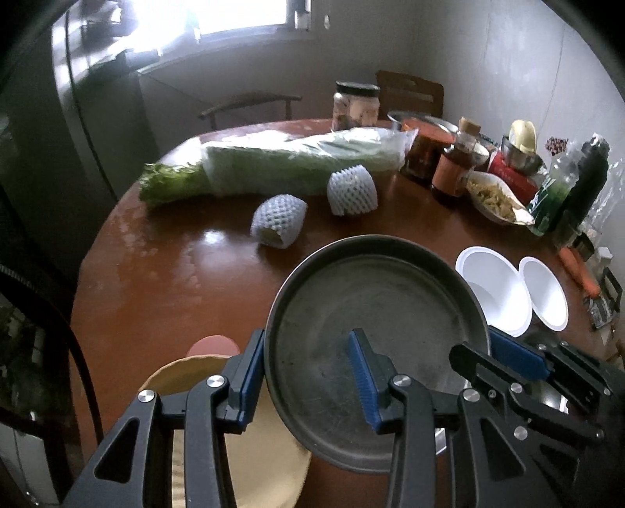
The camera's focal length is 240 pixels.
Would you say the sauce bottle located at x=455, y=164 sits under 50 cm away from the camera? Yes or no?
Yes.

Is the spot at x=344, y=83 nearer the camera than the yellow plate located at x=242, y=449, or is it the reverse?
The yellow plate located at x=242, y=449.

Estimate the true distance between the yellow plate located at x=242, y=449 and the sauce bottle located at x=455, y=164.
43.9 cm.

